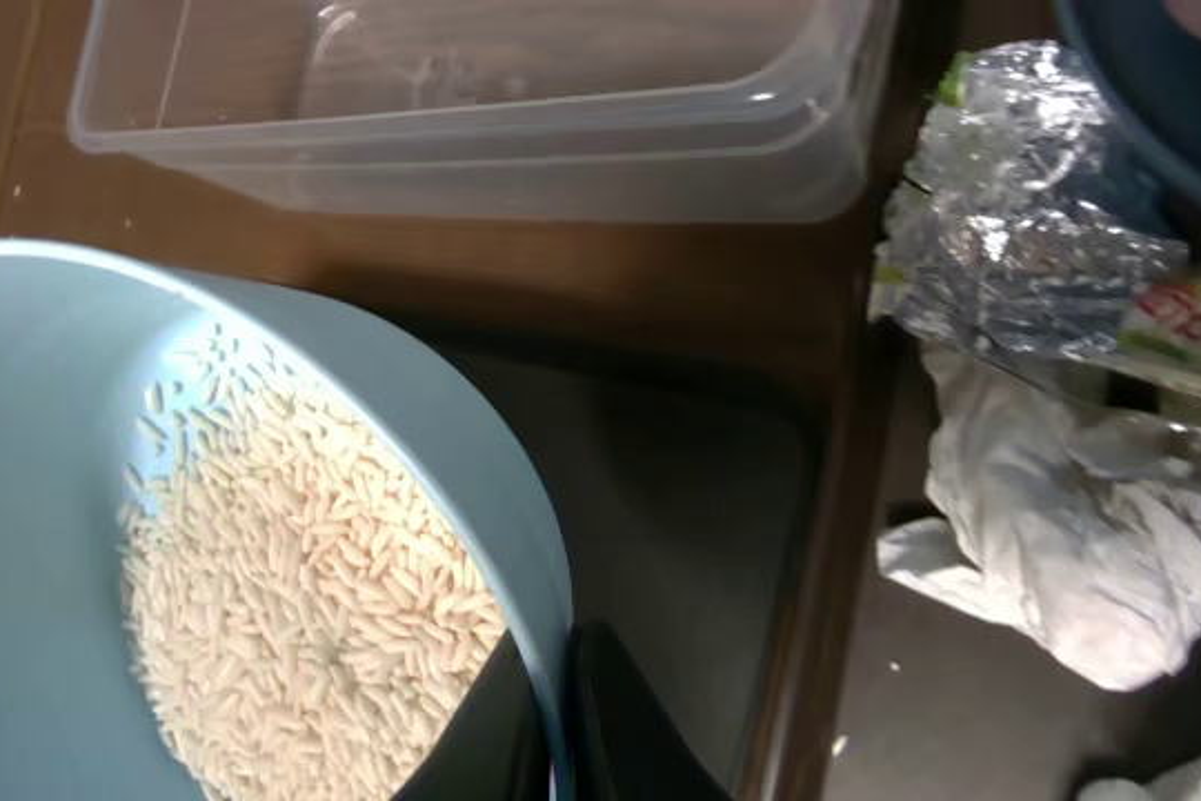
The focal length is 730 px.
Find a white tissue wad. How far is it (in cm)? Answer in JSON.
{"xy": [1077, 548], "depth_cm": 15.1}
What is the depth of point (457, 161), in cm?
22.1
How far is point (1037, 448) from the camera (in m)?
0.164
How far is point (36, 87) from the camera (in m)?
0.549
